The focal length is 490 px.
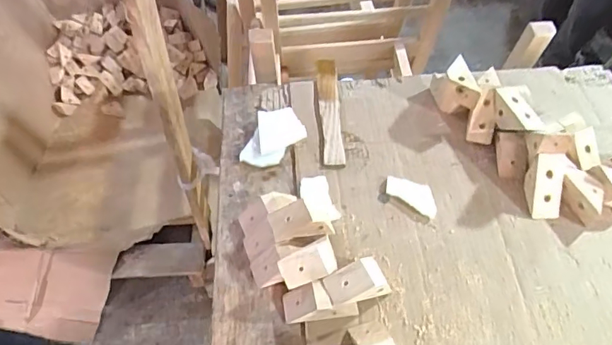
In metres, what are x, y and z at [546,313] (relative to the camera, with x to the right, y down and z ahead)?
(0.280, 0.164, 0.565)

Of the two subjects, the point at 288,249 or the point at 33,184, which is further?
the point at 33,184

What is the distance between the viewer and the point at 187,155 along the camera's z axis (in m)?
1.090

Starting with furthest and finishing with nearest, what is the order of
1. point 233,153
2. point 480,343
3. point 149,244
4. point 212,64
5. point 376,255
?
point 212,64 > point 149,244 > point 233,153 > point 376,255 > point 480,343

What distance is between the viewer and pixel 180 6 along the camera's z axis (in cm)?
167.5

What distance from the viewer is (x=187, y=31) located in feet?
5.665

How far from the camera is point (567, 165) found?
2.040ft

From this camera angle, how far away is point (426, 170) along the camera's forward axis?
69.1cm

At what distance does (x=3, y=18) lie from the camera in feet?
4.894

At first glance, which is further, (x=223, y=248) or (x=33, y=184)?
(x=33, y=184)

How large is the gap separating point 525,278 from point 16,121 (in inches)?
56.29

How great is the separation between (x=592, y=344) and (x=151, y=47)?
78.8 centimetres

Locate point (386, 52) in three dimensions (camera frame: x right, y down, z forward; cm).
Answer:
(21.9, -32.7, 132.4)

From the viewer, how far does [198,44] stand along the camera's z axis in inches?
69.25

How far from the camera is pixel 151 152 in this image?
1.558 metres

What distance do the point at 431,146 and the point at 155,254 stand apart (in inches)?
37.24

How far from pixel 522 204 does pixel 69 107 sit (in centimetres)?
153.1

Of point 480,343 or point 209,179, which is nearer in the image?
point 480,343

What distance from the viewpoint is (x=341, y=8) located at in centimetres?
128.4

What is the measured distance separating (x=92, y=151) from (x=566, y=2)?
68.77 inches

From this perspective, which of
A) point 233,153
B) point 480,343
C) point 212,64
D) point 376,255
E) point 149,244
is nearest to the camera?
point 480,343

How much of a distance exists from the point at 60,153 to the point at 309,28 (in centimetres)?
90.8

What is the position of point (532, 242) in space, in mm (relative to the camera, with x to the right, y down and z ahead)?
(289, 90, 620)
